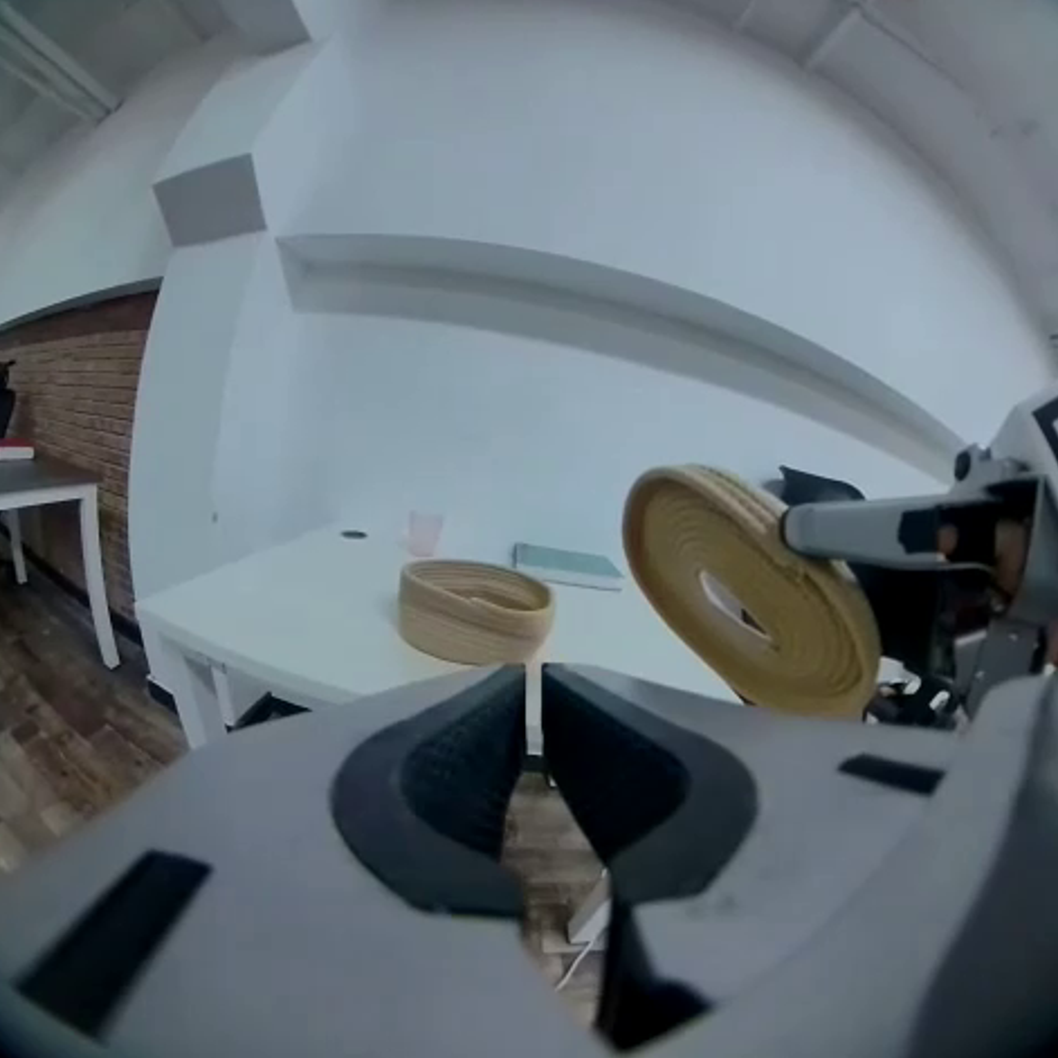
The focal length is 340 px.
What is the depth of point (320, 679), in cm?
28.9
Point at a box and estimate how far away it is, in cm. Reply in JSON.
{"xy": [475, 609], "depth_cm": 36.9}
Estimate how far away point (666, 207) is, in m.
0.646
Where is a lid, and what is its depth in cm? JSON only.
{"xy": [749, 589], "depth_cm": 18.5}
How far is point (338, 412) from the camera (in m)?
0.823
